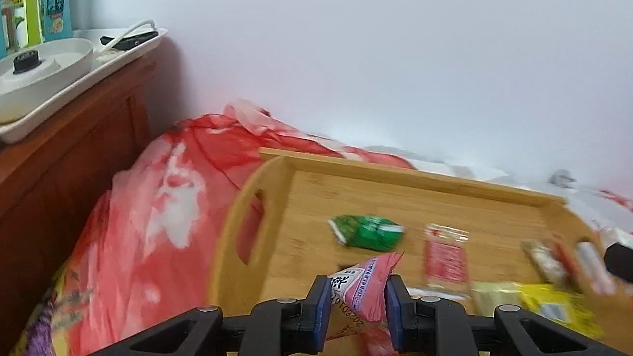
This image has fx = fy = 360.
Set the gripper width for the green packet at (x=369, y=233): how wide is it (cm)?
Best guess: 2.8 cm.
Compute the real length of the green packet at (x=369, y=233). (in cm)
Somewhere around 6.4 cm.
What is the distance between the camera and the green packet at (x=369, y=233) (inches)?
The green packet at (x=369, y=233) sits about 11.8 in away.
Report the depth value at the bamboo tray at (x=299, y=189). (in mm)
Around 369 mm.
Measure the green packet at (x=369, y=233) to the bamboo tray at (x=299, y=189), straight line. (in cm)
I get 10.6 cm.
